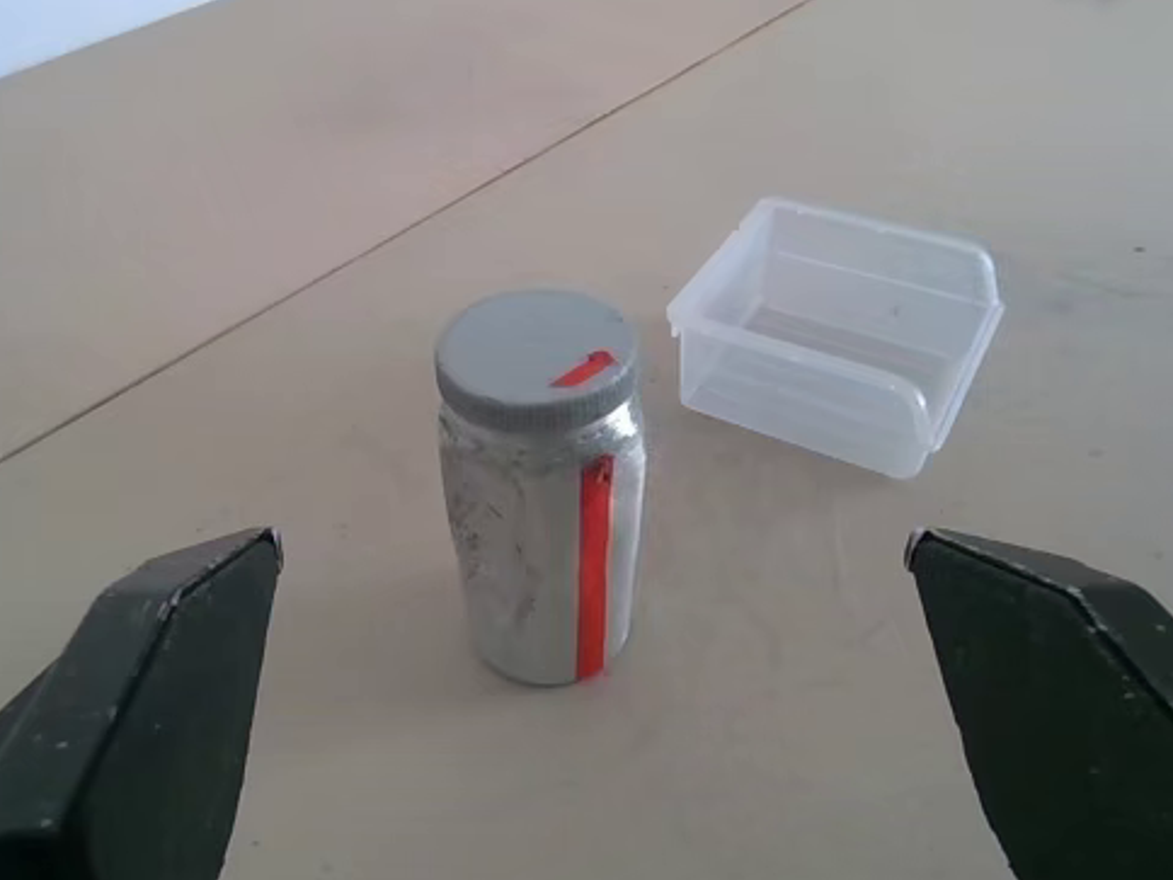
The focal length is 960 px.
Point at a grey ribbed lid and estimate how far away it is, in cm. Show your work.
Location: (519, 343)
Endpoints: (437, 361), (636, 361)
Apparent size = 636 − 437 = 199 px
True size ≈ 4.6 cm
Distance = focal length × true size / apparent size = 960 × 4.6 / 199 = 22.2 cm
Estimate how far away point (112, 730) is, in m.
0.063
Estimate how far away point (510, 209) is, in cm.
48.5
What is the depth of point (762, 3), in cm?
69.0
